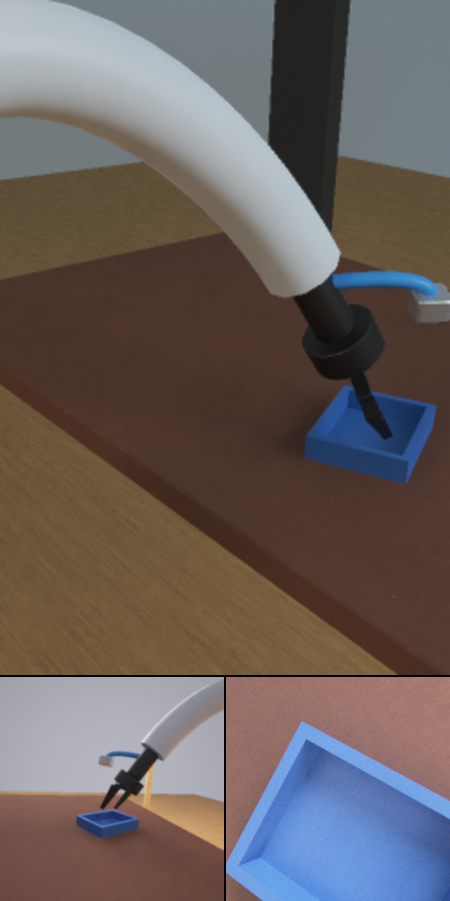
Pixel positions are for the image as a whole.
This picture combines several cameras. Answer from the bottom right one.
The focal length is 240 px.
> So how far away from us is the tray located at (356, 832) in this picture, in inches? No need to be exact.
Around 6 inches.
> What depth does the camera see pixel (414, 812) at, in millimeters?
Around 139 millimeters.
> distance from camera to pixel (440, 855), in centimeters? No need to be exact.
Around 13 centimeters.
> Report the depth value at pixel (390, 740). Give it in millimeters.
Around 148 millimeters.
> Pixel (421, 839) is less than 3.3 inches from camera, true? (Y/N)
N.
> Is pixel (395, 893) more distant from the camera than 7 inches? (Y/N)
N.
